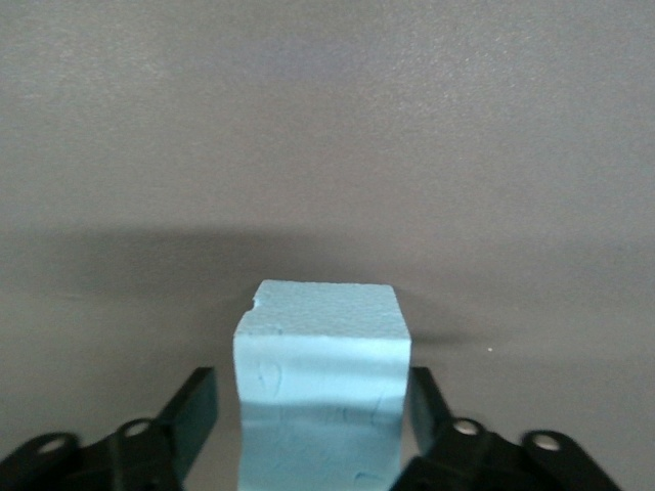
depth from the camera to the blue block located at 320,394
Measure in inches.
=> 4.7
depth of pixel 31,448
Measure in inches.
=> 3.9
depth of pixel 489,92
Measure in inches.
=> 6.6
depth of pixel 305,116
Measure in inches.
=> 6.7
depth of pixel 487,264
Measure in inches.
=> 7.2
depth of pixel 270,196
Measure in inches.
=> 7.0
